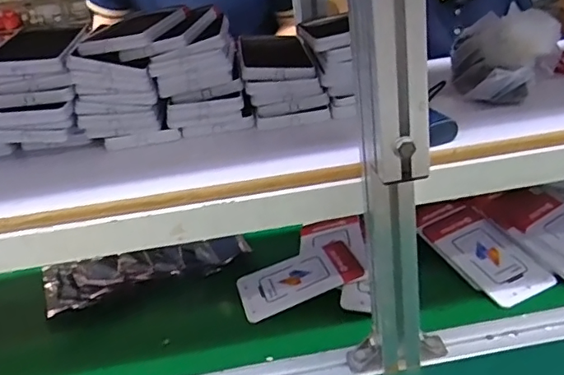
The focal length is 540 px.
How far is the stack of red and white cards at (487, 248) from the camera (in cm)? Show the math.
Edge pixels: (430, 206), (535, 295)
Real size ≈ 18.7 cm
Size in pixels = √((535 − 430)² + (295 − 206)²) = 138 px
Distance = focal length × real size / size in pixels = 540 × 18.7 / 138 = 73.2 cm
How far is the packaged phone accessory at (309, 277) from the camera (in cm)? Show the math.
Edge pixels: (241, 304), (354, 255)
Real size ≈ 16.4 cm
Size in pixels = √((354 − 241)² + (304 − 255)²) = 123 px
Distance = focal length × real size / size in pixels = 540 × 16.4 / 123 = 72.0 cm
